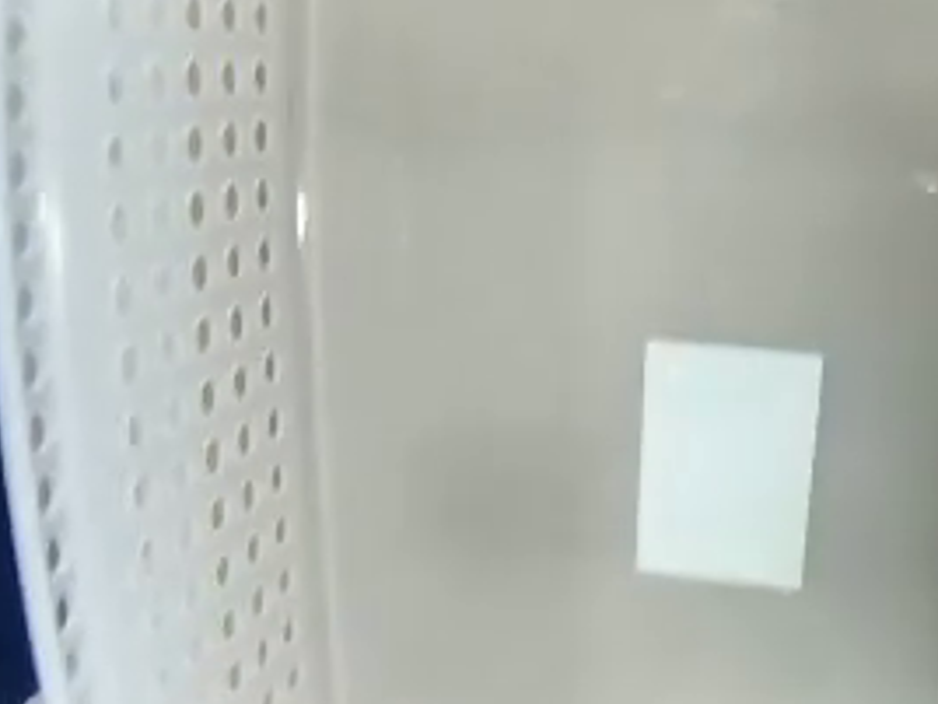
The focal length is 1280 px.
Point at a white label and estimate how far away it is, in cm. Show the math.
Position in the image: (726, 439)
Endpoints: (714, 580), (735, 346)
Size in pixels = sqrt((735 - 714)^2 + (580 - 346)^2) = 235 px
True size: about 5.0 cm
Depth = focal length * true size / size in pixels = 1280 * 5.0 / 235 = 27.2 cm
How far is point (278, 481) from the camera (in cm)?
26.2
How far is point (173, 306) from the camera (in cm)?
21.8
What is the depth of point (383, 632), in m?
0.285
